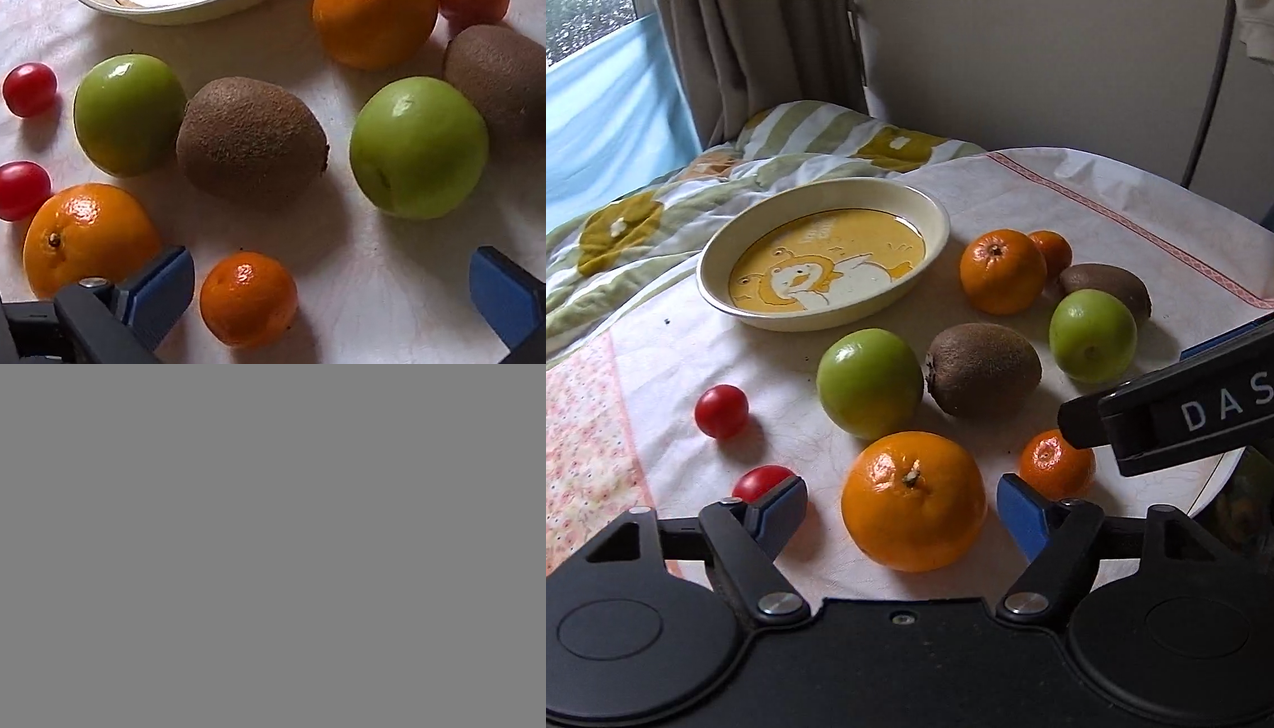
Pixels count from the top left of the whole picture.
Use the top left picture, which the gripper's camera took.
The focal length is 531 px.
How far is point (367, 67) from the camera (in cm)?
24.4
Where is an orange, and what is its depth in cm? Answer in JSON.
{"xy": [373, 4], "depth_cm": 22.4}
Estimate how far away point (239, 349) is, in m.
0.201
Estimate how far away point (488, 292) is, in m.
0.120
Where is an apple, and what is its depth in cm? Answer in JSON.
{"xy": [130, 114], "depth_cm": 22.2}
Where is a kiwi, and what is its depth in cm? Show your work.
Location: (249, 138)
Opposite edges: (184, 118), (325, 169)
Apparent size = √((325 − 184)² + (169 − 118)²) = 150 px
Real size ≈ 6.3 cm
Distance = focal length × real size / apparent size = 531 × 6.3 / 150 = 22.3 cm
